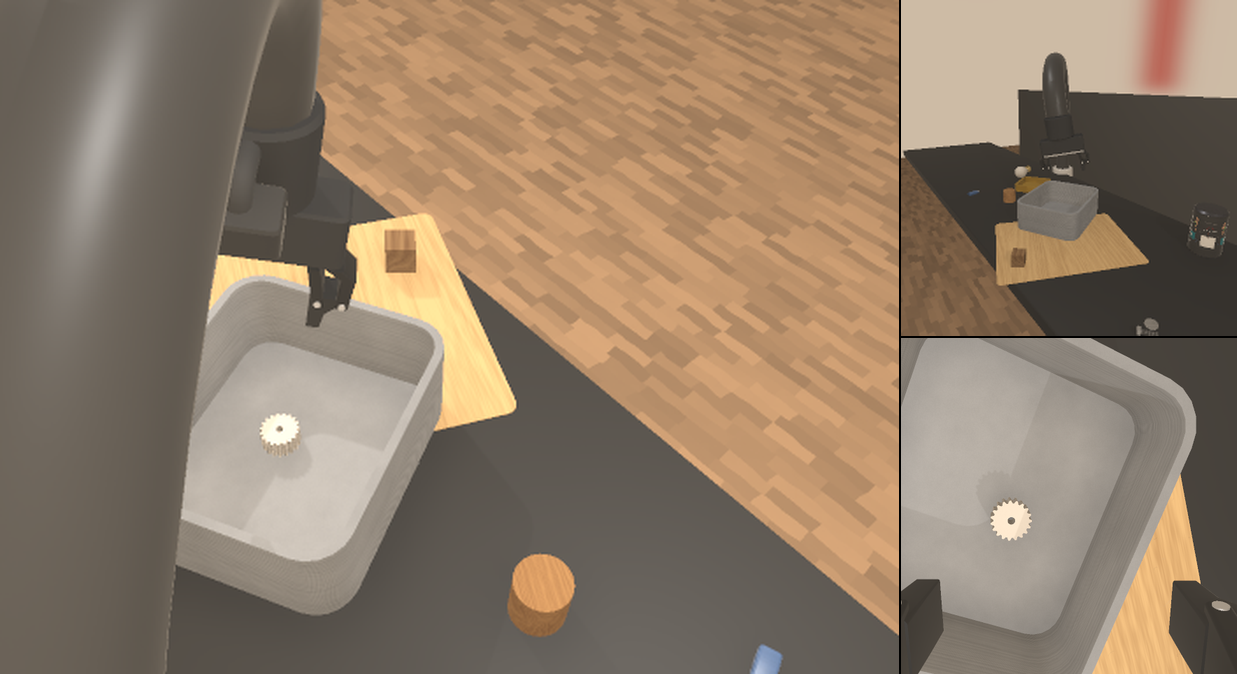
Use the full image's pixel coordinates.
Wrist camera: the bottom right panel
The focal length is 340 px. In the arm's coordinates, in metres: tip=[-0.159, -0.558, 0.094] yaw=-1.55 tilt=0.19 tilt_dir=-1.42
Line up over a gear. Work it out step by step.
Gear: pixel (1012, 524)
Where the gripper would land: (1022, 522)
Gap right in the image ≈ -0.008 m
Gap up in the image ≈ -0.001 m
Image right, in the arm's axes = (cos(yaw), sin(yaw)) = (cos(-1.55), sin(-1.55)) = (0.021, -1.000)
Image up, in the arm's axes = (-sin(yaw), cos(yaw)) = (1.000, 0.021)
Move = gap right × image right + gap up × image up = -0.008 × (0.021, -1.000) + (-0.001) × (1.000, 0.021) = (-0.001, 0.008) m
New position = tip + move = (-0.159, -0.558) + (-0.001, 0.008) = (-0.160, -0.550) m
Distance to move = √((-0.001)² + 0.008²) = 0.008 m
Lined up before the move (within 0.02 m)? 0.008 < 0.02, so yes
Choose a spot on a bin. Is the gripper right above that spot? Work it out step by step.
Bin: pixel (986, 448)
Where the gripper would land: (1022, 522)
Gap right in the image ≈ -0.025 m
Gap up in the image ≈ 0.053 m
Image right, in the arm's axes = (cos(yaw), sin(yaw)) = (cos(-1.55), sin(-1.55)) = (0.021, -1.000)
Image up, in the arm's axes = (-sin(yaw), cos(yaw)) = (1.000, 0.021)
Move = gap right × image right + gap up × image up = -0.025 × (0.021, -1.000) + 0.053 × (1.000, 0.021) = (0.052, 0.026) m
New position = tip + move = (-0.159, -0.558) + (0.052, 0.026) = (-0.107, -0.532) m
Distance to move = √(0.052² + 0.026²) = 0.058 m
Lined up (within 0.02 m)? 0.058 ≥ 0.02, so no
